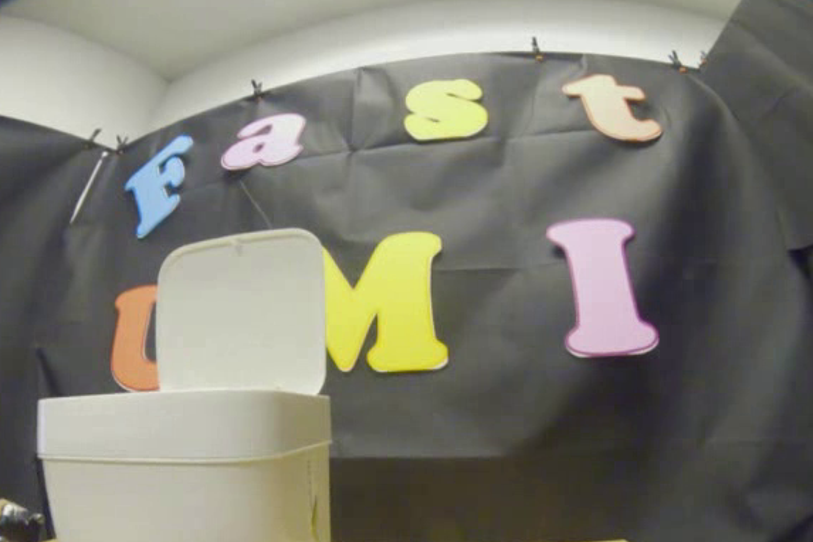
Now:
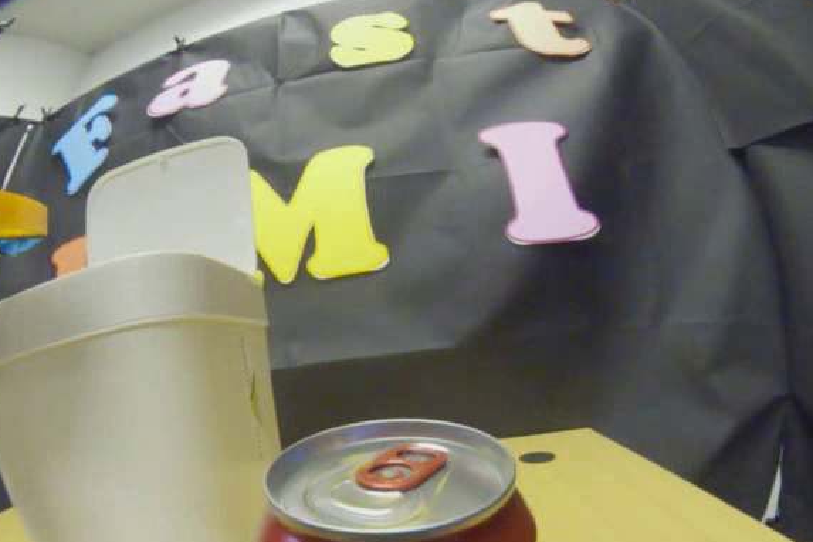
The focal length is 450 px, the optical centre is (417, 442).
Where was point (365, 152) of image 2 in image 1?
[433, 240]
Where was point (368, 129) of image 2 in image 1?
[438, 214]
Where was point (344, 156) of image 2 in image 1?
[412, 243]
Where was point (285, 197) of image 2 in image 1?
[352, 281]
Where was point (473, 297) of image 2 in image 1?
[527, 404]
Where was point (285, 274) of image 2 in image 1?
[346, 363]
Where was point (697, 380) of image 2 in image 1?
[734, 499]
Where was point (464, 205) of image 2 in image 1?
[527, 307]
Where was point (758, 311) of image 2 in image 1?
[801, 427]
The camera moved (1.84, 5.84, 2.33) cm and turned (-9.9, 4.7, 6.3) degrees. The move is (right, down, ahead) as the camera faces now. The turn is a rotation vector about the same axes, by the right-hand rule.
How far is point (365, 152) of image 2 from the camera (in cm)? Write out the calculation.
In image 1: (433, 240)
Lens distortion: too large to triangulate
Depth ≈ 69.9 cm
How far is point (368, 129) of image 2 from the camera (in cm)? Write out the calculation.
In image 1: (438, 214)
Lens distortion: too large to triangulate
Depth ≈ 68.5 cm
